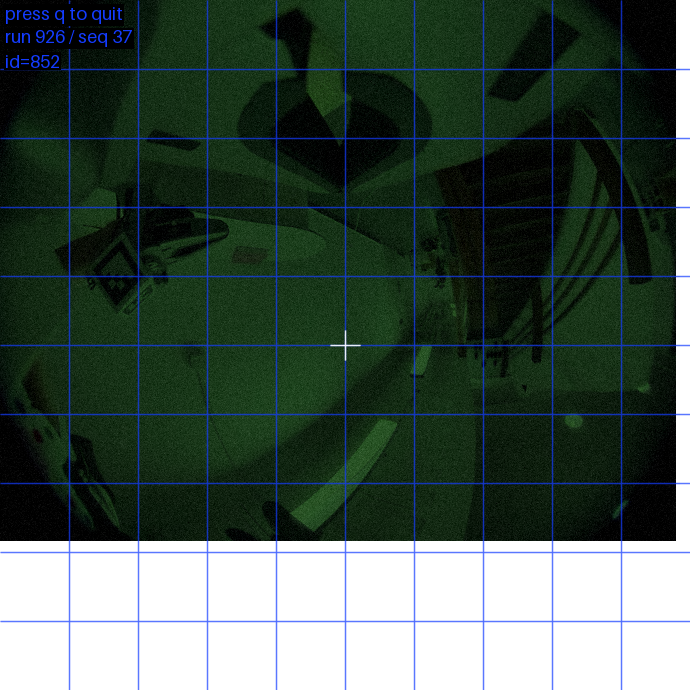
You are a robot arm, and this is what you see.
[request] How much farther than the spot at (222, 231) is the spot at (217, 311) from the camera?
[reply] 0.6 m.
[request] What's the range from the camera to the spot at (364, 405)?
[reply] 1.7 m.
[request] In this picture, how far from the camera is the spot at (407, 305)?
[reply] 3.3 m.
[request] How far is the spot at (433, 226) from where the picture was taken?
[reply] 2.2 m.
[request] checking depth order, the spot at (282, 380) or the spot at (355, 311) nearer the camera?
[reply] The spot at (282, 380).
